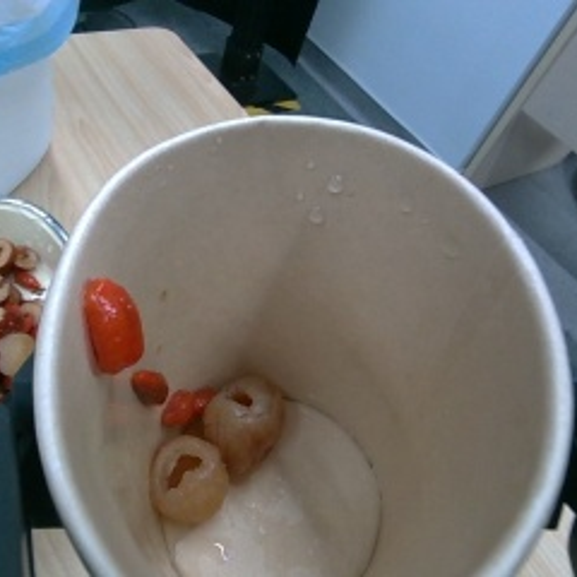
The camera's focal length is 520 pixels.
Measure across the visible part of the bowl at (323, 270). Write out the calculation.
Physical size ~ 7.3 cm
Edge pixels: (39, 346), (563, 346)
Size in pixels = 563 - 39 = 524 px
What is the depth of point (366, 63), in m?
1.691
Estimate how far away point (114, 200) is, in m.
0.086
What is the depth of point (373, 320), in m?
0.134
